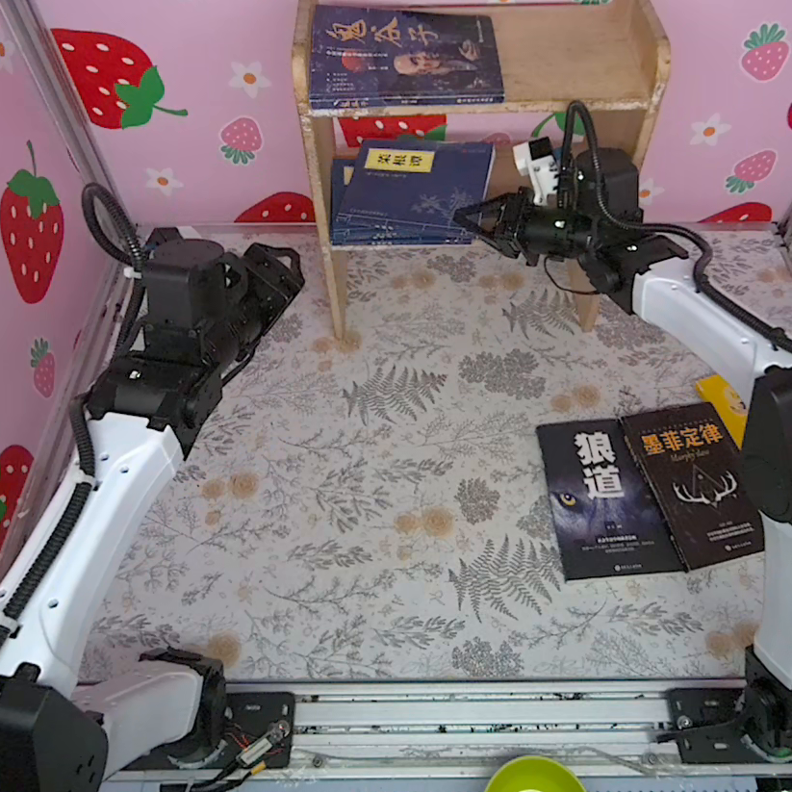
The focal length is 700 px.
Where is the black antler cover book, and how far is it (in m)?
(681, 453), 0.946 m
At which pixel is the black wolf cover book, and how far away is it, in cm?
(607, 523), 88.6 cm
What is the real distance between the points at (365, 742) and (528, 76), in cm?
75.3
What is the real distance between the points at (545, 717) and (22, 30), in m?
1.078
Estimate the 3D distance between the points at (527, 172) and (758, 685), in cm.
58.5
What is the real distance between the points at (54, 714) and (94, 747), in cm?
6.8
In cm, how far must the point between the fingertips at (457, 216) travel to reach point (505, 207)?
7.2
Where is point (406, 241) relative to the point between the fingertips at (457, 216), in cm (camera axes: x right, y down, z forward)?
-6.5, 2.8, 3.9
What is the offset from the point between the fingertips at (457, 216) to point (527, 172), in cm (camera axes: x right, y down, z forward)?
8.3, -4.9, -3.3
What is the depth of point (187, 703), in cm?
63.3
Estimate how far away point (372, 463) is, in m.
0.964
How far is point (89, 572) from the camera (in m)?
0.446
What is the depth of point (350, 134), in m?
1.144
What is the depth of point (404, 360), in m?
1.067
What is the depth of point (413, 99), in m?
0.753
